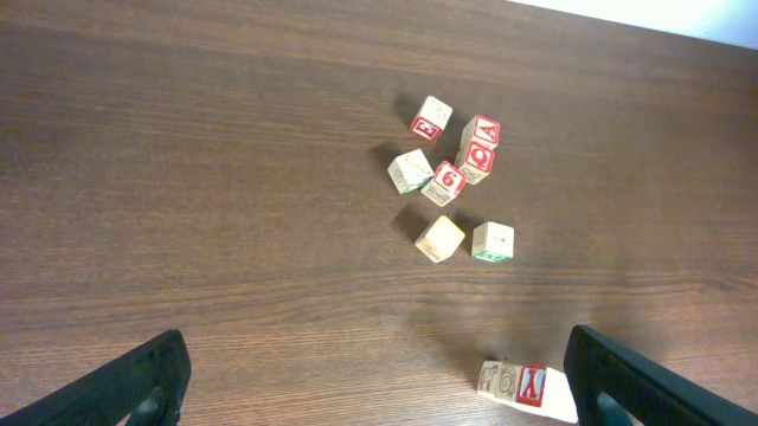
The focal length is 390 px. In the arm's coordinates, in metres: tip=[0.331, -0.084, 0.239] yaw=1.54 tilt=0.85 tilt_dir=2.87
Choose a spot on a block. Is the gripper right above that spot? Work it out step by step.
Block: pixel (430, 122)
Where the gripper would land: (297, 355)
Error right in the image ~ 0.115 m
Error up in the image ~ 0.232 m
Image right, in the arm's axes = (cos(yaw), sin(yaw)) = (cos(1.54), sin(1.54)) = (0.031, 1.000)
Image up, in the arm's axes = (-sin(yaw), cos(yaw)) = (-1.000, 0.031)
Move = error right * image right + error up * image up = 0.115 * (0.031, 1.000) + 0.232 * (-1.000, 0.031) = (-0.228, 0.122) m
New position = tip + move = (0.331, -0.084) + (-0.228, 0.122) = (0.103, 0.038) m
Distance to move = sqrt((-0.228)**2 + 0.122**2) = 0.259 m
Lined up (within 0.02 m)? 0.259 >= 0.02, so no
